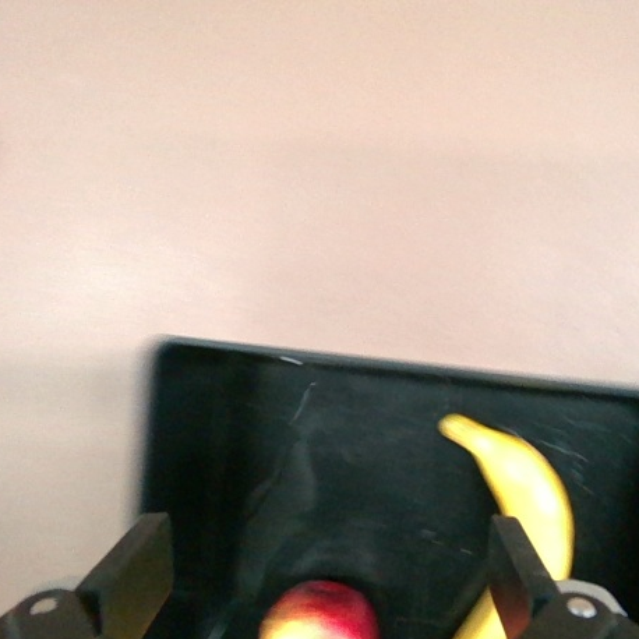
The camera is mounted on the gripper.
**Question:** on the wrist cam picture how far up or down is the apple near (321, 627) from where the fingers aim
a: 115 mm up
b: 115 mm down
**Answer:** b

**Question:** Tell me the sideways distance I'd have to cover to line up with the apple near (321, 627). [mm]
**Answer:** 15 mm to the left

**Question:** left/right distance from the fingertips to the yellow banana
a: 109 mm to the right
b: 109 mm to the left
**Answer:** a

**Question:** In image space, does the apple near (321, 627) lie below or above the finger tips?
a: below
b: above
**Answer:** a

